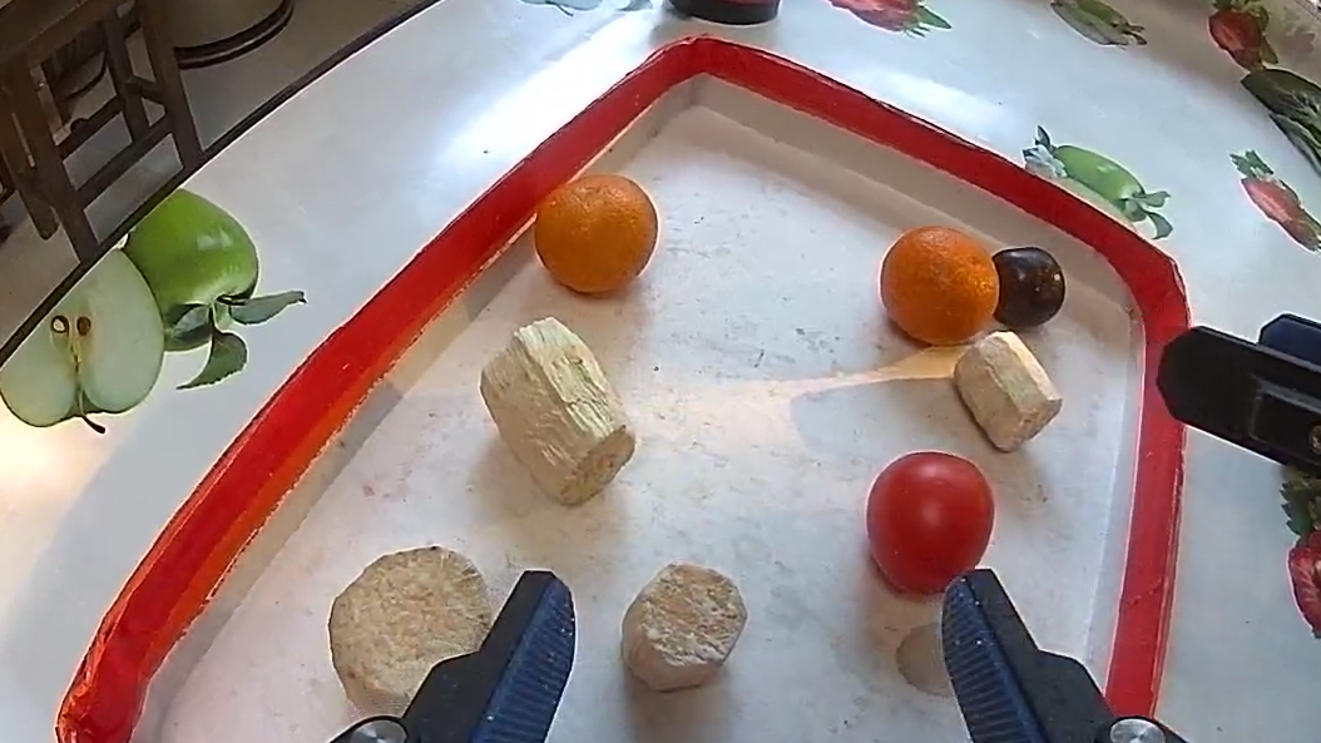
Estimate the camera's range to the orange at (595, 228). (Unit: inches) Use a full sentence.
Relative to the camera, the orange at (595, 228) sits at a depth of 8.2 in.
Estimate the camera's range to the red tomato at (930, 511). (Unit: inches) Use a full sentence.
Relative to the camera, the red tomato at (930, 511) sits at a depth of 6.8 in.
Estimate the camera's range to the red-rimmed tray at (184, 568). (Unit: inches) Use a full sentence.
Relative to the camera, the red-rimmed tray at (184, 568) sits at a depth of 5.1 in.
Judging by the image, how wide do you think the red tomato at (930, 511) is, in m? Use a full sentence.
The red tomato at (930, 511) is approximately 0.030 m in width.
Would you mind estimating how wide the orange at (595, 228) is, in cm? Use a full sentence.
The orange at (595, 228) is approximately 3.5 cm in width.
